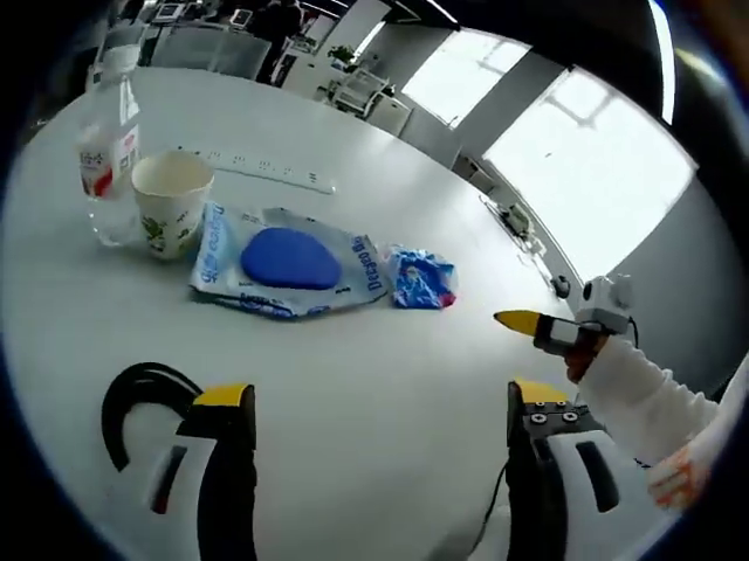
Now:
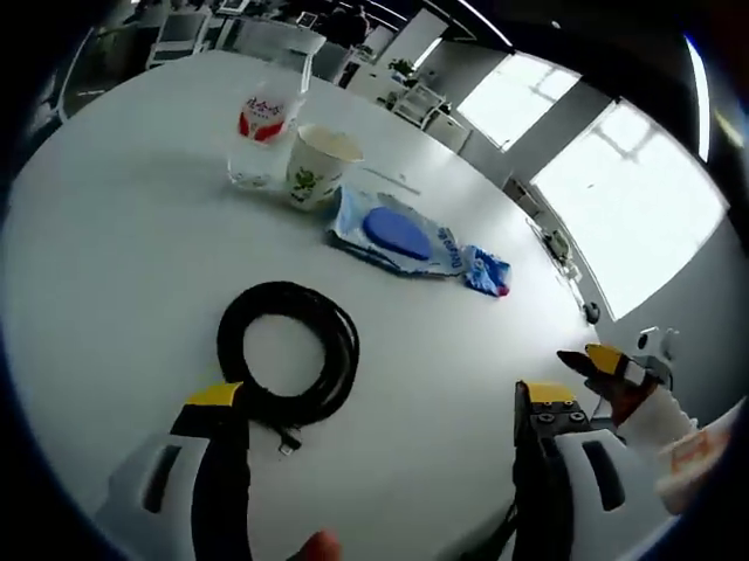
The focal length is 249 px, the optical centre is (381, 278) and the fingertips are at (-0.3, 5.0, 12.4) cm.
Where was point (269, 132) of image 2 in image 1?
[102, 184]
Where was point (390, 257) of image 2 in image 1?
[275, 300]
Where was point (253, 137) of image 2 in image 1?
[93, 193]
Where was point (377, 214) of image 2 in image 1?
[260, 241]
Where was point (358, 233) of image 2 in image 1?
[231, 276]
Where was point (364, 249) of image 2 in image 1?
[236, 298]
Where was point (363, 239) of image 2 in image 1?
[235, 283]
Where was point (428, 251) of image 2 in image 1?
[335, 275]
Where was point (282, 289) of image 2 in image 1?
[136, 377]
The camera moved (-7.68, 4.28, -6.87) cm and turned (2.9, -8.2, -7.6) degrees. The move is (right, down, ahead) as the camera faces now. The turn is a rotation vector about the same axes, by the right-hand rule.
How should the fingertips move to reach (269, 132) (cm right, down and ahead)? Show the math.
Same point in image 1: (102, 184)
Lens distortion: too large to triangulate
Depth by eye ≈ 17.7 cm
Right of the camera ≈ -10.0 cm
Down from the camera ≈ -13.0 cm
From the fingertips = (right, down, depth) − fingertips = (-10.0, -13.0, 17.7) − (-0.3, 5.0, 12.4) = (-9.7, -18.0, 5.3) cm
Between the fingers? no
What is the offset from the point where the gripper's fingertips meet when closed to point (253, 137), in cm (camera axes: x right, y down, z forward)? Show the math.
Same point in image 1: (93, 193)
Lens distortion: too large to triangulate
Depth by eye ≈ 17.6 cm
Right of the camera ≈ -11.7 cm
Down from the camera ≈ -12.8 cm
From the fingertips = (right, down, depth) − fingertips = (-11.7, -12.8, 17.6) − (-0.3, 5.0, 12.4) = (-11.4, -17.8, 5.2) cm
Between the fingers? no
